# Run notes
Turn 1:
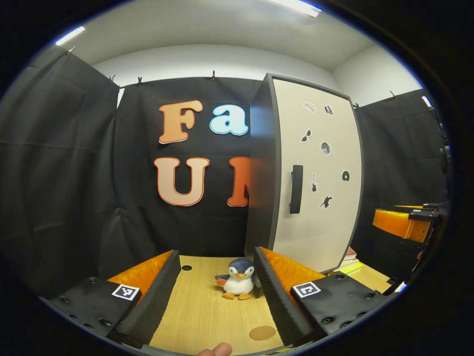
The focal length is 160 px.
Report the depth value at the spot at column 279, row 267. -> 10.8 cm
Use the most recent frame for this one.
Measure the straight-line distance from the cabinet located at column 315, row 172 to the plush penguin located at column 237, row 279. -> 51.8 cm
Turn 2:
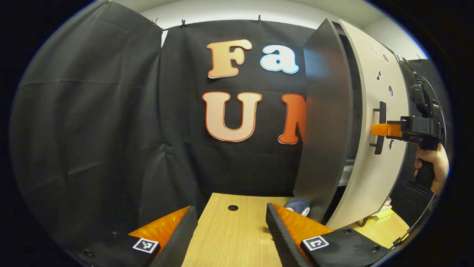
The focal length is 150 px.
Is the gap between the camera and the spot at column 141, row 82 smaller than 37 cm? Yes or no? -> no
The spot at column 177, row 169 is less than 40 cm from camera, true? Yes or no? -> no
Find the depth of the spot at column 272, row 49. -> 78.4 cm
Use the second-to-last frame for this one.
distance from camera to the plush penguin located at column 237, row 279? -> 50.2 cm
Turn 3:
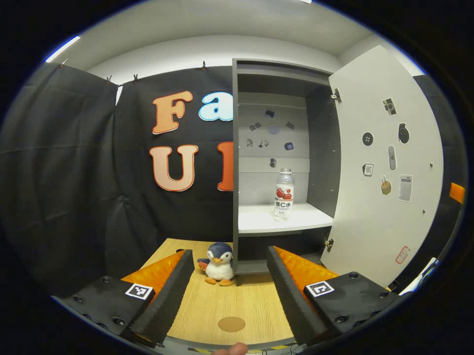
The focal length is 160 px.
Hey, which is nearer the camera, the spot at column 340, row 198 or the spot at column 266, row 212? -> the spot at column 340, row 198
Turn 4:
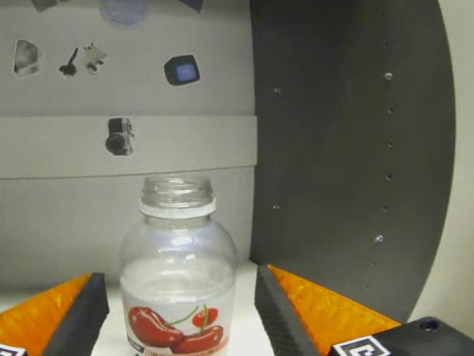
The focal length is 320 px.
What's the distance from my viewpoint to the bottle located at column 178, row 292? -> 14.2 cm
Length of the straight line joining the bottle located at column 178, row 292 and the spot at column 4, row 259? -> 28.2 cm
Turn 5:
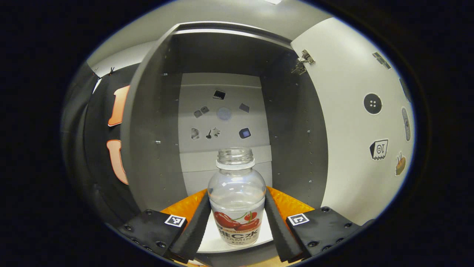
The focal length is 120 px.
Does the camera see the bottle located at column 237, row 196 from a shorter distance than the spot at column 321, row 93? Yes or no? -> yes
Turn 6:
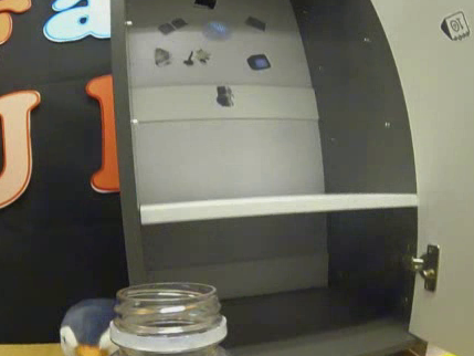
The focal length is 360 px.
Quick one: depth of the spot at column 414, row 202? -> 40.9 cm
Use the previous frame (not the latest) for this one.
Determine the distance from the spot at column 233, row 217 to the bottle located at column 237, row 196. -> 2.9 cm
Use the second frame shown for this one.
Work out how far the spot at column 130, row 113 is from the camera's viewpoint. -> 60.2 cm
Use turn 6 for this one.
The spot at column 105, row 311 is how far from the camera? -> 37.2 cm
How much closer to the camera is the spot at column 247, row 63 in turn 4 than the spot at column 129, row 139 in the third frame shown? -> 46.4 cm
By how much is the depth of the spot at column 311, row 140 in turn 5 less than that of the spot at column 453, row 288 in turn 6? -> 5.6 cm
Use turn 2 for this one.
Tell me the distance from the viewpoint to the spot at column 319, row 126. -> 50.4 cm
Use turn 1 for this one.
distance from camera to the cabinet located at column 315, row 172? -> 44.3 cm
